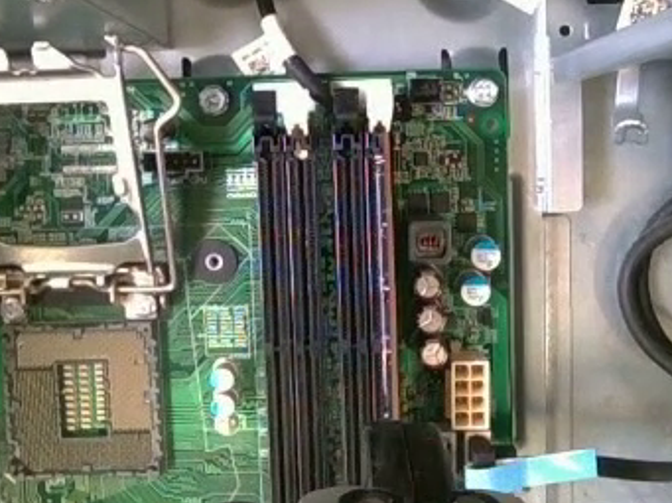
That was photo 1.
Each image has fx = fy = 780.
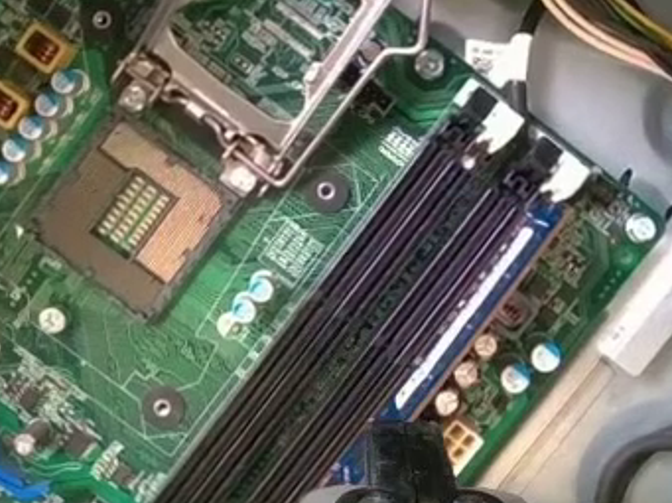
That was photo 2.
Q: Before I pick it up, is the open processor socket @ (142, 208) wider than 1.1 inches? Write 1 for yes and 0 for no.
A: 1
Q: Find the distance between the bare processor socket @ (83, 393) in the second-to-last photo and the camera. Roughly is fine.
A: around 8 inches
